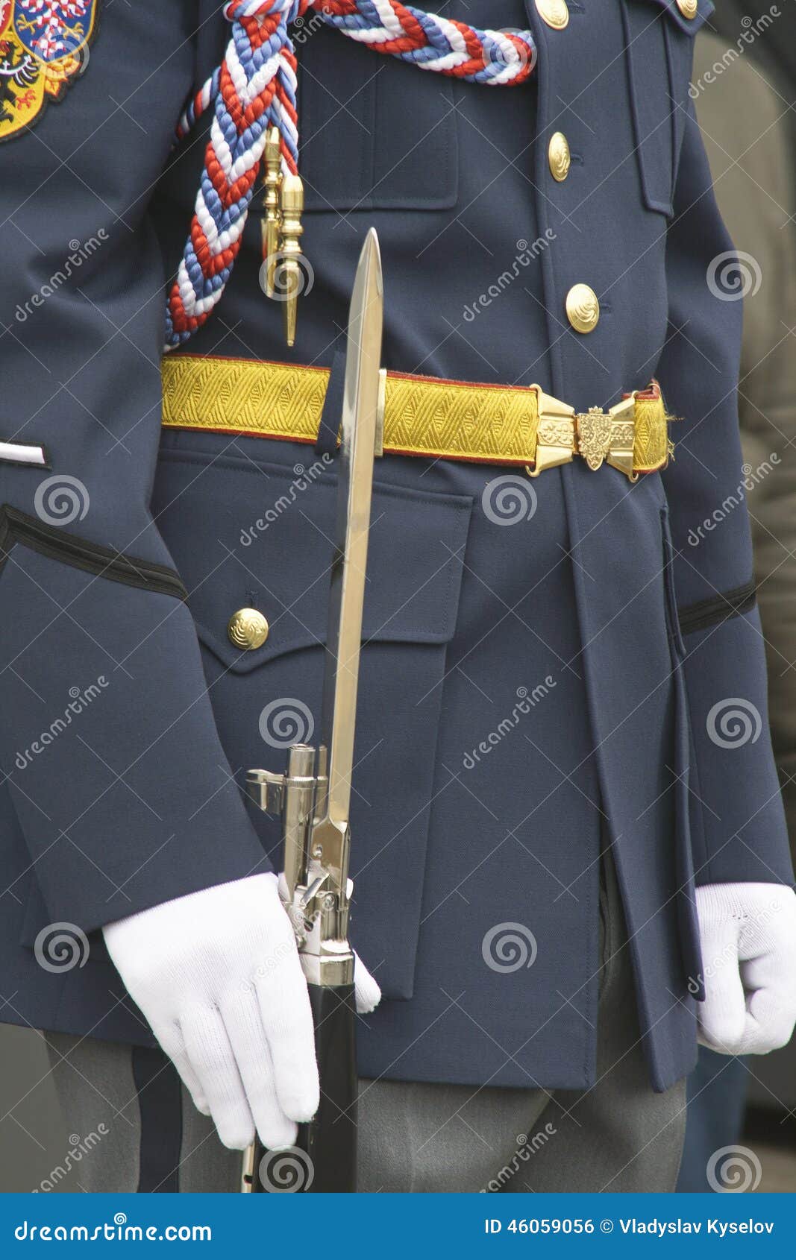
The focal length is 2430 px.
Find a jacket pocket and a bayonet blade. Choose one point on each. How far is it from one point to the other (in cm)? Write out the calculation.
Jacket pocket: pixel (286, 673), depth ~ 160.0 cm
Bayonet blade: pixel (348, 556), depth ~ 145.2 cm
Gap across the image ~ 8.5 cm
Depth gap = 160.0 - 145.2 = 14.8 cm
Straight-line distance = sqrt(gap across the image**2 + depth gap**2) = sqrt(8.5**2 + 14.8**2) = 17.1 cm
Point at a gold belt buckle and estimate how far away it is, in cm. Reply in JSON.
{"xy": [584, 435], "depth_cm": 168.2}
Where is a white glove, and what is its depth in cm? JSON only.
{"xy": [226, 1006], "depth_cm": 144.6}
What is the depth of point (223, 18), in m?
1.574
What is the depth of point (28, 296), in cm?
150.3
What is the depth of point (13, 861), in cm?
162.4
